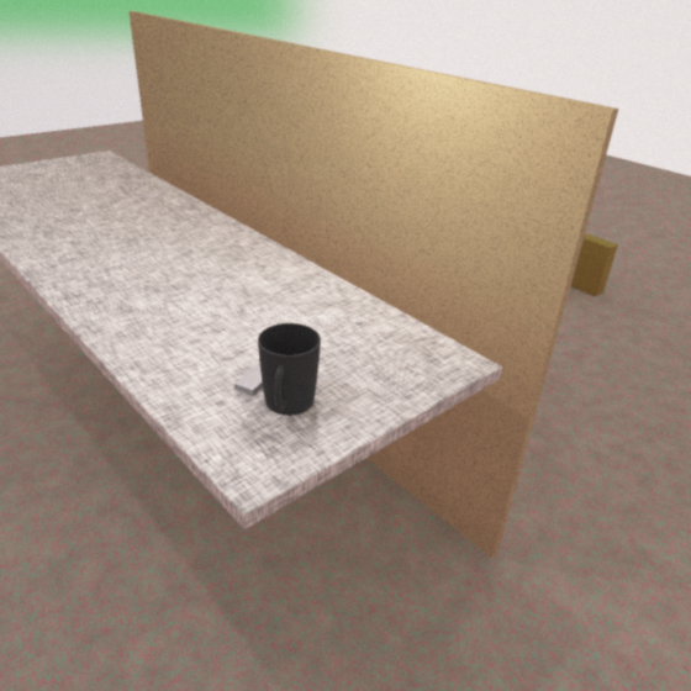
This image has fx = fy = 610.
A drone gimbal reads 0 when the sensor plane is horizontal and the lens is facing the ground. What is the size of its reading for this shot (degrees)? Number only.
58
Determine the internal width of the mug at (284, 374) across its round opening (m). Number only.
0.09
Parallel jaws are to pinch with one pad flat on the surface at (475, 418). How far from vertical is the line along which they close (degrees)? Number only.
90
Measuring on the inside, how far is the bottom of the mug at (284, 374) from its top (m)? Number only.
0.12
